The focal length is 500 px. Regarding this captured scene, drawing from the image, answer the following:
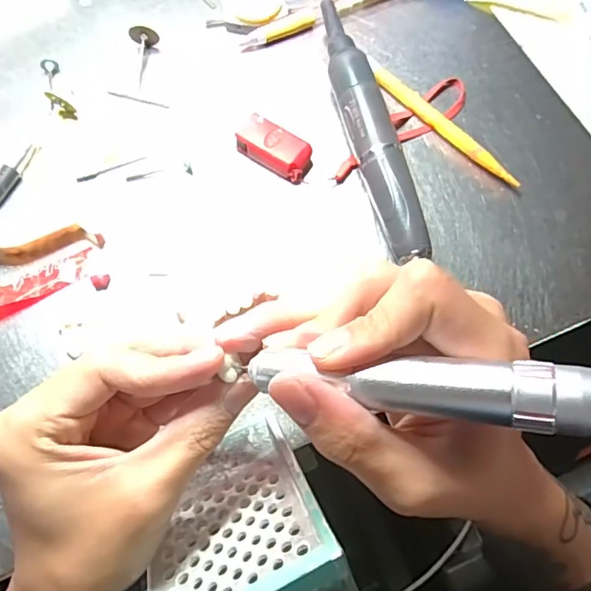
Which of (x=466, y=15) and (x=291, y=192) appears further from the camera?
(x=466, y=15)

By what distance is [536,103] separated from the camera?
1.064 feet

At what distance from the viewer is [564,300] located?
27.7 centimetres

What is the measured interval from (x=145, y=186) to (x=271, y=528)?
19.8cm

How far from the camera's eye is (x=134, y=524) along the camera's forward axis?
0.584ft

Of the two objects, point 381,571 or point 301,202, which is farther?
point 381,571

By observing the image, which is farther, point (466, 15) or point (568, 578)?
point (466, 15)

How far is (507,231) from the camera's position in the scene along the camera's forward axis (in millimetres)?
289

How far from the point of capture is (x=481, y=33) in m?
0.343

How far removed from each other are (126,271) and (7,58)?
0.622ft

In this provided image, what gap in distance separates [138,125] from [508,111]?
239 millimetres

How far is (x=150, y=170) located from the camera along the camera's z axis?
298 mm

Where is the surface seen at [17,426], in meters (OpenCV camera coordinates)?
(-0.095, 0.044, 0.173)

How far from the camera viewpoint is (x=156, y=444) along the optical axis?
0.185 m

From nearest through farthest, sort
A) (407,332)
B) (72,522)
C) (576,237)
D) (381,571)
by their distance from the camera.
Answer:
(407,332), (72,522), (576,237), (381,571)

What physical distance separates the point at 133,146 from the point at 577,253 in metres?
0.271

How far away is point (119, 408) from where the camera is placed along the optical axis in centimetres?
20.6

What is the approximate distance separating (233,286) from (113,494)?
12.6 cm

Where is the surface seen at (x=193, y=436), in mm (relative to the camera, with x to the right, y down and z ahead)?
(-37, 51, 184)

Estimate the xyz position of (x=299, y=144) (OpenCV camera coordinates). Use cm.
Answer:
(0.2, -8.9, 28.8)

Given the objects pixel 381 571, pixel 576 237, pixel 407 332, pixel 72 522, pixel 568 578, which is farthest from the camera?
pixel 381 571

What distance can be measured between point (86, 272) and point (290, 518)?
0.165 m

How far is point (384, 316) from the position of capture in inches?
6.19
